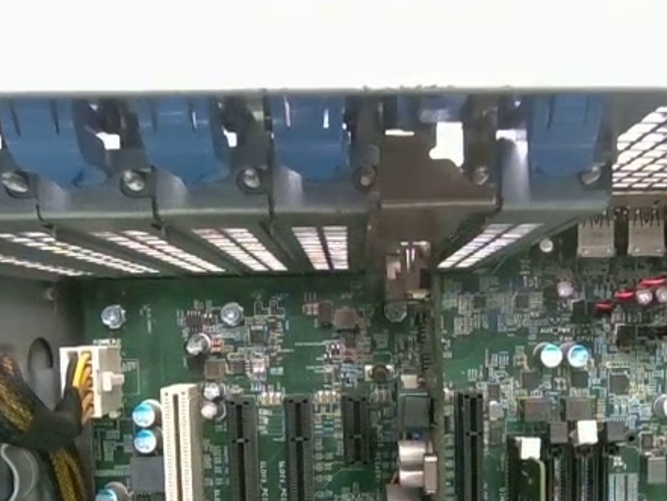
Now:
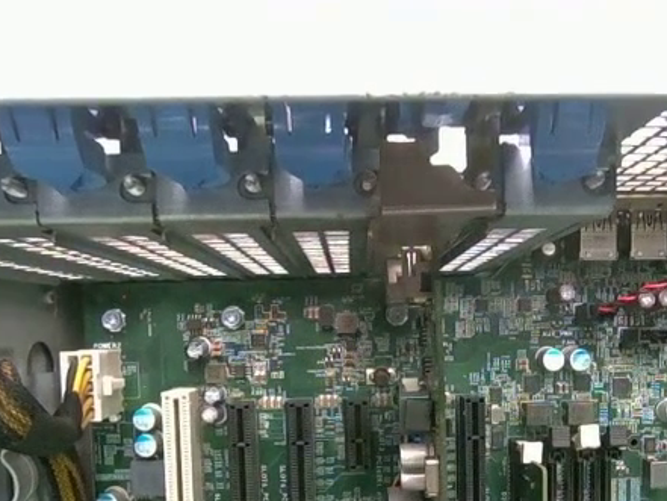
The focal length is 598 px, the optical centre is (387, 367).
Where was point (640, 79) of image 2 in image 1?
[634, 73]
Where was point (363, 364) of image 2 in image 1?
[362, 360]
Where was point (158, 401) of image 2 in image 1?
[157, 397]
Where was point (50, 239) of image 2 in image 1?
[51, 234]
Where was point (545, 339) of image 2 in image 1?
[543, 336]
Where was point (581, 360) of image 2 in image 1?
[579, 357]
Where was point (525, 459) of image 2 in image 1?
[523, 455]
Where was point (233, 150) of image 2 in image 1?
[232, 145]
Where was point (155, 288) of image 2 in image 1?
[154, 284]
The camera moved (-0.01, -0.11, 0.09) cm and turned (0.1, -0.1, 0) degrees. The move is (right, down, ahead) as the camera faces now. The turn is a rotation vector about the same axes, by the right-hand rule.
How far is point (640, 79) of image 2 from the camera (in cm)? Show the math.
Match in image 1: (634, 73)
Lens distortion: small
Corrected for the turn = (634, 73) rotated by (-0.1, 0.1, 0) degrees = (635, 74)
Disparity in x = 635 - 640 = -5 px, too small to triangulate
Depth ≈ 6.6 cm
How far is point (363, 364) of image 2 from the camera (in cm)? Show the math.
Match in image 1: (362, 360)
Lens distortion: small
Corrected for the turn = (362, 360) rotated by (-0.1, 0.1, 0) degrees = (363, 361)
Disparity in y = 361 - 364 = -3 px, too small to triangulate
Depth ≈ 21.6 cm
